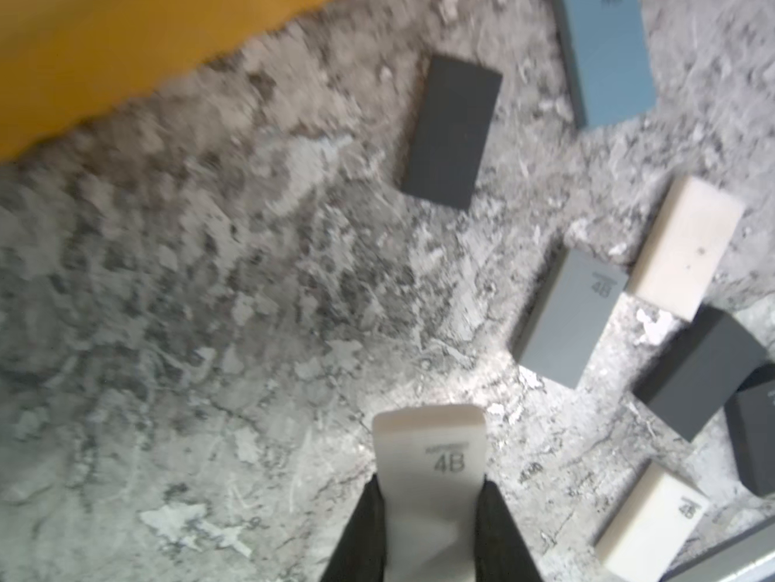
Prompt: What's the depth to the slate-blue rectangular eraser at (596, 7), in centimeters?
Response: 12.7 cm

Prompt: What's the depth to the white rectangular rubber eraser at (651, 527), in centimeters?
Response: 15.4 cm

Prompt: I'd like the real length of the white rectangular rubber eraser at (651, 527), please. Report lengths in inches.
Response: 1.7 in

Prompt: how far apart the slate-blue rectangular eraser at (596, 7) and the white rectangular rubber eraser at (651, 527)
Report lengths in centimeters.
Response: 17.9 cm

